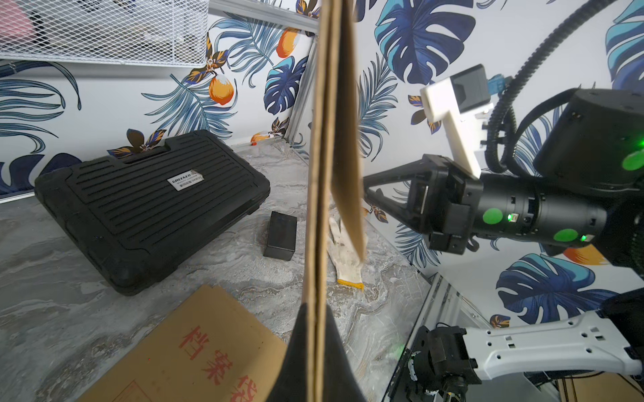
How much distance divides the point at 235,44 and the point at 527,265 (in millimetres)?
903

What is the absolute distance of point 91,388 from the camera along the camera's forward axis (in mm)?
311

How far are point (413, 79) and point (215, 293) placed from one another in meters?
0.68

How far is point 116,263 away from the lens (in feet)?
1.17

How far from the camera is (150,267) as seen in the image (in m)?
0.37

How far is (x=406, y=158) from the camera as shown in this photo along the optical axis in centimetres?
68.5

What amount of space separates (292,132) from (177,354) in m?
0.76

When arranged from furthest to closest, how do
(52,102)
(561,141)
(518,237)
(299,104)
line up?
(299,104)
(52,102)
(518,237)
(561,141)

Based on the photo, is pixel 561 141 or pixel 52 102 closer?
pixel 561 141

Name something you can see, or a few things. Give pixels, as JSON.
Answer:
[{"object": "upright file bag", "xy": [331, 104]}]

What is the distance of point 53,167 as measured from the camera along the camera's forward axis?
0.46 m

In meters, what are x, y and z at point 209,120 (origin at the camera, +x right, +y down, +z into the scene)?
(-0.317, -0.192, 0.666)

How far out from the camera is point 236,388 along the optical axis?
0.37m

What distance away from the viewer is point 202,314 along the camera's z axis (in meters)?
0.42

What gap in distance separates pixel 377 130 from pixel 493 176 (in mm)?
534

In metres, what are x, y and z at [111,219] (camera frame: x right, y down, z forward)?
(-0.362, 0.048, 0.397)

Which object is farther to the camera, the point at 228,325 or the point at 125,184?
the point at 125,184

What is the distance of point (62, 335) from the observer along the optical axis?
334 mm
